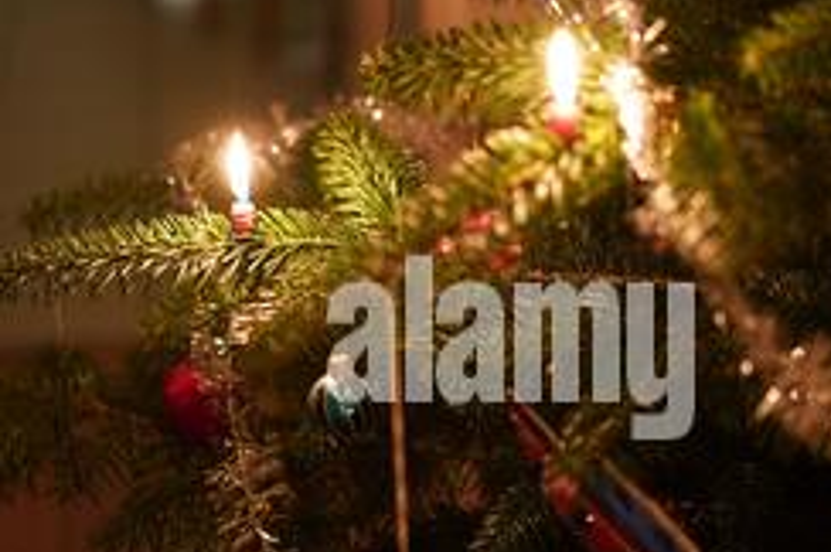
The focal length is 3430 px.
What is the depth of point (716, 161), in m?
1.80
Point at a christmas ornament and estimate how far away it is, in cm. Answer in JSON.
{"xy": [628, 540], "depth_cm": 191.2}
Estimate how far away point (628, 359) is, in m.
1.99
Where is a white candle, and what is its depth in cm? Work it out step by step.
Pixel: (240, 185)
Edge pixels: (236, 134), (243, 236)
Size in pixels = sqrt((243 - 236)^2 + (236 - 134)^2) = 102 px
Real size ≈ 6.2 cm
Distance from the camera = focal length * real size / size in pixels = 3430 * 6.2 / 102 = 208.5 cm
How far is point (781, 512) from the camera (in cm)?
208.5
